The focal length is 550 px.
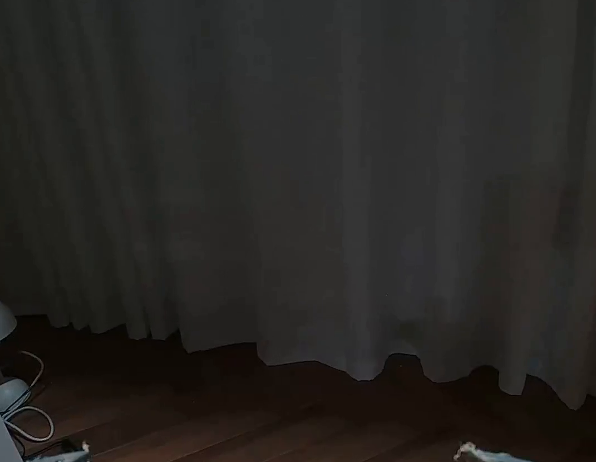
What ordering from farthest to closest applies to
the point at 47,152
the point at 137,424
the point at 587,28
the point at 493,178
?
the point at 47,152 > the point at 137,424 > the point at 493,178 > the point at 587,28

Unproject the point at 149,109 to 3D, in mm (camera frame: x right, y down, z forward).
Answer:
(-352, -297, 1311)

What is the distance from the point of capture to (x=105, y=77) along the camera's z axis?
132.4 cm

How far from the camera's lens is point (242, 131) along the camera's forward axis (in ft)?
4.066

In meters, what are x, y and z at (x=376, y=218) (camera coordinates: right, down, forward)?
(0.177, -0.034, 1.220)

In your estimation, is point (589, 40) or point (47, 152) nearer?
point (589, 40)

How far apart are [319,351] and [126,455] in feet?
1.792

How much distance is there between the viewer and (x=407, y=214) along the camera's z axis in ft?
3.946

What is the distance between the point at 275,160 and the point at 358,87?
24.6 cm

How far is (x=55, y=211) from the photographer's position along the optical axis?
61.48 inches

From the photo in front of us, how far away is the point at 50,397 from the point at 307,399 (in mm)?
698

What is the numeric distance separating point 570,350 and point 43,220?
146.0 centimetres

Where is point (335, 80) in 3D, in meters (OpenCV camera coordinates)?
(0.077, -0.309, 1.131)

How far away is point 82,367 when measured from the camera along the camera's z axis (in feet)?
4.898

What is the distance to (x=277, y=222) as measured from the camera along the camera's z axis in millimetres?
1287

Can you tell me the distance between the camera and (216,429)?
1201 mm

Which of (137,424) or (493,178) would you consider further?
(137,424)

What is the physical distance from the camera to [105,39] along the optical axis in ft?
4.237

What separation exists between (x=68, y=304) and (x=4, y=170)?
45.1cm

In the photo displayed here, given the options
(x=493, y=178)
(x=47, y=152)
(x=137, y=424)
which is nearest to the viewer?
(x=493, y=178)

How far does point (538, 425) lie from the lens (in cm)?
111.9

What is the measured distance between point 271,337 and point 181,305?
27.6 centimetres

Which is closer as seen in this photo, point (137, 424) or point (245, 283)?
point (137, 424)
